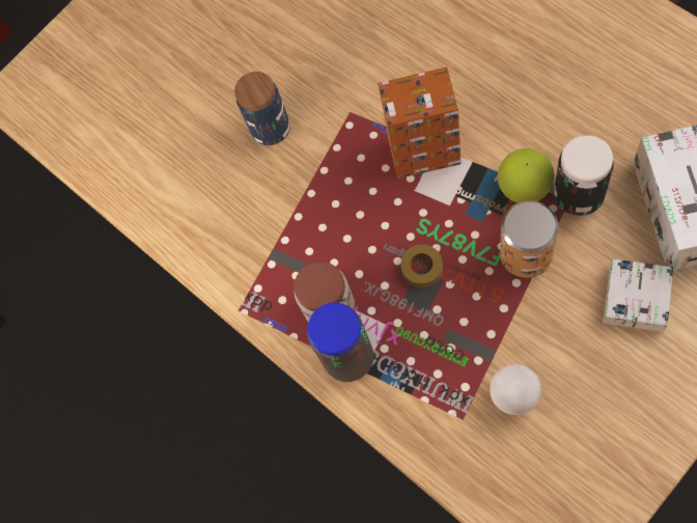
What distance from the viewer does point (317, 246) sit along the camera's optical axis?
1.473m

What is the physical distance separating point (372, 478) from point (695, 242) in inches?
37.06

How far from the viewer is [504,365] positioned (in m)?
1.379

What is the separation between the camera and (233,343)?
7.103ft

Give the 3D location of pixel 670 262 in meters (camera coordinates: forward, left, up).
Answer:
(1.369, -0.436, -0.001)

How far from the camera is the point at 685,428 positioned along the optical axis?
4.337 feet

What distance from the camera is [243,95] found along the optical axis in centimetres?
143.2

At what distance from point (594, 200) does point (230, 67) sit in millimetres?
609

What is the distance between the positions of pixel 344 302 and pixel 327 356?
4.13 inches

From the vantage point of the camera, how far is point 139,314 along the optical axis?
87.23 inches

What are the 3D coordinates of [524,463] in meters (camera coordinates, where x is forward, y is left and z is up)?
(1.332, -0.232, -0.267)

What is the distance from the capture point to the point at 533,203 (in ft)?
4.383

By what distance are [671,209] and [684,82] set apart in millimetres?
256

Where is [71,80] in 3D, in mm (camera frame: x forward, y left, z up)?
(1628, 453, 295)

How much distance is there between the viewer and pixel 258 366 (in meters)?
2.141

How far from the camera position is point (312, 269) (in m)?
1.350

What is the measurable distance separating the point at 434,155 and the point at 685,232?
35.8 centimetres
